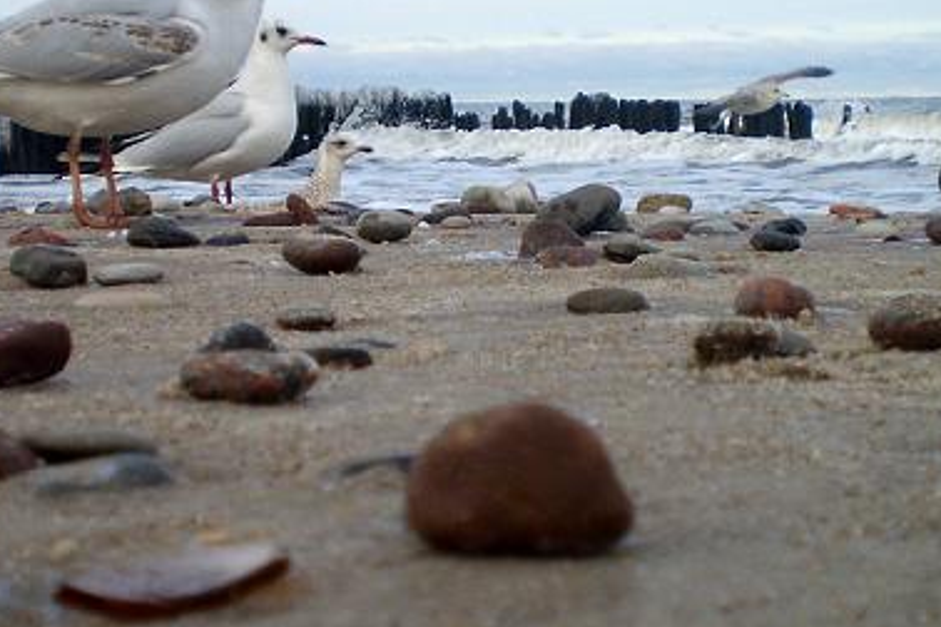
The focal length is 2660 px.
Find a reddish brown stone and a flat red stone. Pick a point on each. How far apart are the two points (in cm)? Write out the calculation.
Reddish brown stone: at (519, 486), depth: about 64.0 cm
Flat red stone: at (175, 580), depth: about 62.1 cm
Gap across the image: about 8.3 cm
Depth gap = 64.0 - 62.1 = 1.9 cm
Distance = sqrt(gap across the image^2 + depth gap^2) = sqrt(8.3^2 + 1.9^2) = 8.5 cm
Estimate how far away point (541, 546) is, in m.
0.64
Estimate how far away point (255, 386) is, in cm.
88.4
